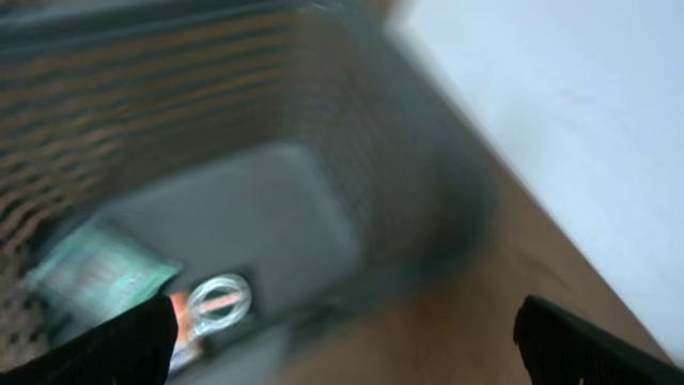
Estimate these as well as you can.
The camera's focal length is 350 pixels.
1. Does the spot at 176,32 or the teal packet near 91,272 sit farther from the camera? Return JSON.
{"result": "teal packet near 91,272"}
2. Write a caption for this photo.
A blurry close-up of a dark mesh basket on a brown surface, with a few small items inside.
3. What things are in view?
A dark mesh basket, a teal packet, a coiled pale loop with something orange, a brown surface, a white area and two black gripper tips.
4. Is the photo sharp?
No, it's blurry.
